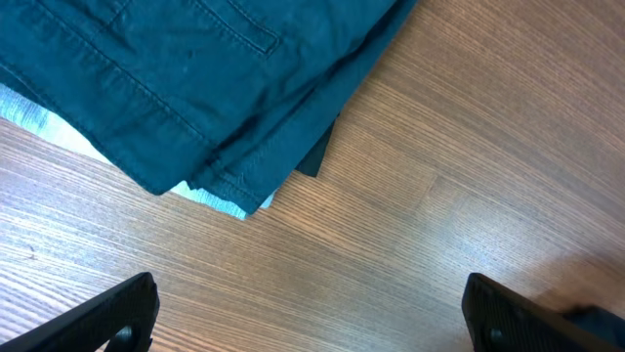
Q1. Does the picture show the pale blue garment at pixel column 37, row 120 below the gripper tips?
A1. No.

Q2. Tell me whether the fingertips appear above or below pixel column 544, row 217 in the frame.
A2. The fingertips appear below pixel column 544, row 217 in the frame.

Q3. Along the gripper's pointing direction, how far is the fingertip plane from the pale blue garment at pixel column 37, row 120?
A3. Roughly 0.128 meters.

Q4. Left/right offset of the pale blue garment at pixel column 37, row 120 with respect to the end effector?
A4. It's 0.179 meters to the left.

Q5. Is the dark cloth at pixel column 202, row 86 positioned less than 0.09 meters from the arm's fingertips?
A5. no

